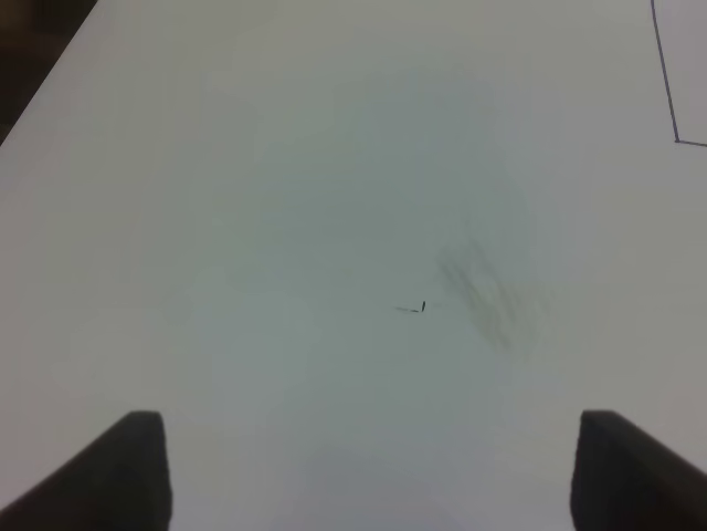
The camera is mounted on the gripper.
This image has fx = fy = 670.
Tell me which of pixel (191, 118) and pixel (426, 443) is more distant from the lens. Answer: Pixel (191, 118)
Pixel (37, 481) to pixel (191, 118), how far in metres? No need to be exact. Answer: 0.26 m
Straight-line distance, pixel (621, 266) to pixel (229, 75) in metres? No need to be exact. Answer: 0.31 m
is pixel (322, 224) nearer to camera compared to pixel (229, 75)
(Y/N) Answer: Y
Guess how far pixel (394, 92) is from the lens. In metres, please. No need to be exact. Answer: 0.52 m
How far away does pixel (37, 481) sit from the point where this was shot in metres? No need to be exact. Answer: 0.34 m
Along the viewing direction, how far away is pixel (621, 266) in metres? No need to be exact. Answer: 0.44 m
Next, the distance between pixel (322, 224) and pixel (394, 92). In metres, please. No need to be exact. Answer: 0.14 m
